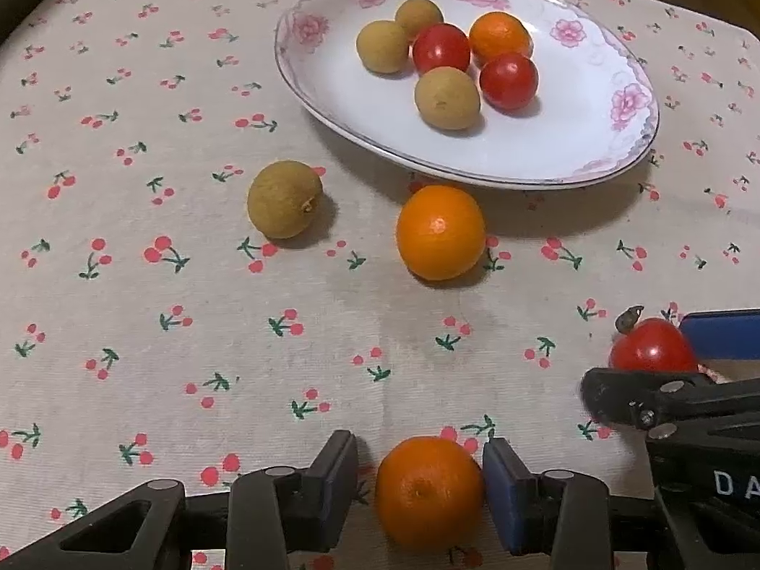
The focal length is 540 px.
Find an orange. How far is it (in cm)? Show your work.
Location: (428, 493)
Opposite edges: (429, 436), (429, 552)
Span in the image = 552 - 436 = 116 px
Real span: about 3.3 cm
Depth = focal length * real span / span in the image = 540 * 3.3 / 116 = 15.4 cm
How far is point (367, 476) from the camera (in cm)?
17.3
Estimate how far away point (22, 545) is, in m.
0.136
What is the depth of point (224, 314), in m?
0.189
